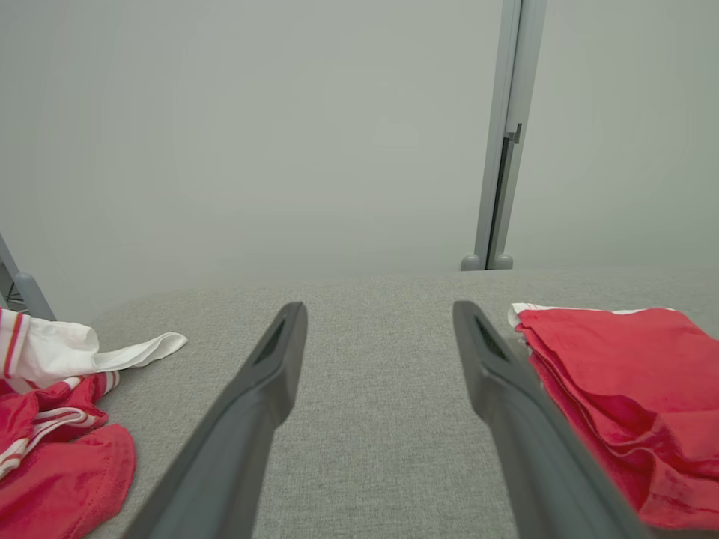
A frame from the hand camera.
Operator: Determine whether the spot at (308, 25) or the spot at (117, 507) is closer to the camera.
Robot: The spot at (117, 507) is nearer.
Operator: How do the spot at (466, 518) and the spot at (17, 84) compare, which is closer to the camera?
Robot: The spot at (466, 518) is closer.
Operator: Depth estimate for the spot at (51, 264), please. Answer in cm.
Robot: 81 cm, roughly.
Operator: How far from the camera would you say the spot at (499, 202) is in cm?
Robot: The depth is 75 cm.
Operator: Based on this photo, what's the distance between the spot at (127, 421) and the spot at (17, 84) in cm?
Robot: Close to 70 cm.
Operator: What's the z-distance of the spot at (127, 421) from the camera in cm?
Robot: It's about 28 cm away.
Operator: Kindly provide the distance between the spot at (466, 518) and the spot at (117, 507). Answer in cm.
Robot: I'd say 20 cm.
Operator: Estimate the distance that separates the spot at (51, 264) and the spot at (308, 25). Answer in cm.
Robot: ~72 cm
